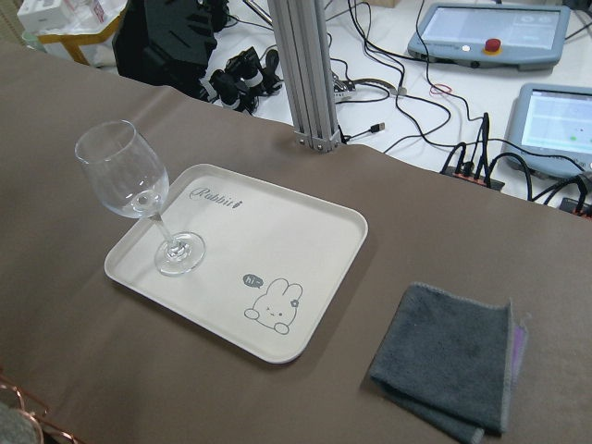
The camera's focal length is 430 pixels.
From the camera's point of view, is the point at [334, 155] or the point at [426, 146] farther away?
=> the point at [426, 146]
From the camera's point of view, is the point at [89, 43] or the point at [70, 339] farther away?
=> the point at [89, 43]
From the camera's point of view, is the point at [32, 165] or the point at [70, 257] farther away?
=> the point at [32, 165]
Where along the depth axis is the point at [575, 160], counting from the camera? Use inches.
=> 25.6 inches
The point at [426, 146] from the point at [70, 257], distance? Use inches.
=> 23.9 inches
distance the point at [70, 339] and the point at [89, 43]
Use inches.
=> 33.4 inches
